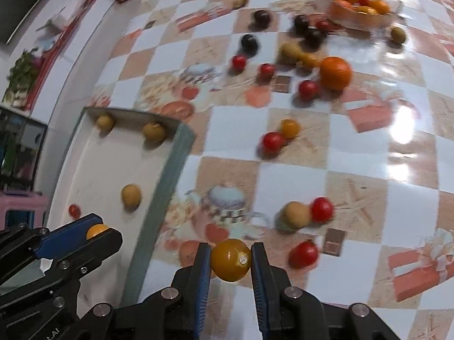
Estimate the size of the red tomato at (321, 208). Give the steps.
True size: about 2.4 cm
Opposite edges: (320, 196), (324, 224)
Apparent size = sqrt((324 - 320)^2 + (224 - 196)^2) = 28 px
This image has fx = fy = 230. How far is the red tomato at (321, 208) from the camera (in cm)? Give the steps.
Distance = focal length * true size / apparent size = 230 * 2.4 / 28 = 19.7 cm
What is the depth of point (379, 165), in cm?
18.7
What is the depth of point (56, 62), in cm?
115.6
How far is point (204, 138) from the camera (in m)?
0.250
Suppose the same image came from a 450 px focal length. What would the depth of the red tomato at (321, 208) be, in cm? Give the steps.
Distance = focal length * true size / apparent size = 450 * 2.4 / 28 = 38.6 cm
